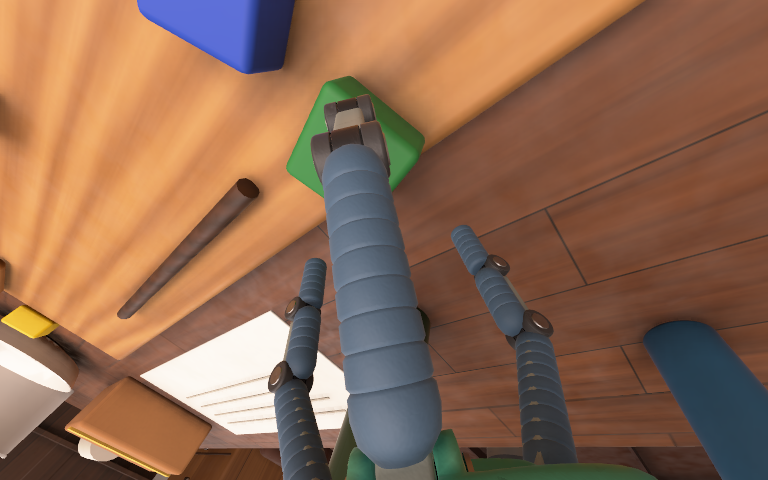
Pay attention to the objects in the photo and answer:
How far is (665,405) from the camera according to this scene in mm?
335

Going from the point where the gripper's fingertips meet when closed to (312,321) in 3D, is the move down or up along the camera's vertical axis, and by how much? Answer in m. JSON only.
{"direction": "down", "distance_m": 0.061}

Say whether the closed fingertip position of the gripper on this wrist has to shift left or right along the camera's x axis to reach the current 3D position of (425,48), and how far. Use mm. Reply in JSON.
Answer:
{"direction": "right", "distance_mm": 29}

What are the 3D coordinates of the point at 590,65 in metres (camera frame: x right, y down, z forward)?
(0.132, -0.111, 0.173)

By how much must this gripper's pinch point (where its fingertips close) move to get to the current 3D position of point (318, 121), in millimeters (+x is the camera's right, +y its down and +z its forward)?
(-38, -59, -8)

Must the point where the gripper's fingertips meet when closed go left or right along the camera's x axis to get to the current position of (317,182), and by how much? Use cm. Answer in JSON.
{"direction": "left", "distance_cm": 4.4}

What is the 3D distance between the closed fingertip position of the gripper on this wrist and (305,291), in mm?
66

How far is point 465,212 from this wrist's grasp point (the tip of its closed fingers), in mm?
111

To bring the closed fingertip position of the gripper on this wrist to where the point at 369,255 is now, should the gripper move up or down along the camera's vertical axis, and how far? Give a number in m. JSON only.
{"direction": "down", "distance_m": 0.017}

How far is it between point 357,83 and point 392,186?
7.2cm

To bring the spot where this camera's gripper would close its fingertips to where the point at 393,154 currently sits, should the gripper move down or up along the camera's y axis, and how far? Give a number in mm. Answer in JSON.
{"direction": "up", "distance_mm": 39}

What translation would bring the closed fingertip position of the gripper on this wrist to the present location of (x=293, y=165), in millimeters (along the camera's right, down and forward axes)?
(-60, -38, 13)

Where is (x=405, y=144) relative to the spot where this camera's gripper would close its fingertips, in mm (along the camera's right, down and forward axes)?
(16, -44, -10)

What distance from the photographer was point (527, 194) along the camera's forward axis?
0.753 ft

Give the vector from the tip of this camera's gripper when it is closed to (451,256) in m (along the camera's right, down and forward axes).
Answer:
(0.074, 0.032, 0.110)

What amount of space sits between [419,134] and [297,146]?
84mm

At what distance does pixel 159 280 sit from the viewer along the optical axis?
373mm

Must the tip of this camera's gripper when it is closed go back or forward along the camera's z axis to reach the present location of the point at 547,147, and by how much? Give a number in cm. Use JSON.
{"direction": "forward", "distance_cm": 3.0}

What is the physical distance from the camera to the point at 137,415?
80.5cm
